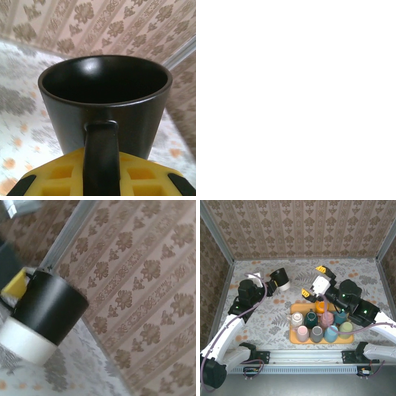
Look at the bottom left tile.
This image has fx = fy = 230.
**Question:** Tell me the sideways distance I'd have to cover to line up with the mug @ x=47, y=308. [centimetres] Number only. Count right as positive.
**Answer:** -6.6

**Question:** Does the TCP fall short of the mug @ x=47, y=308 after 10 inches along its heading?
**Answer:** No

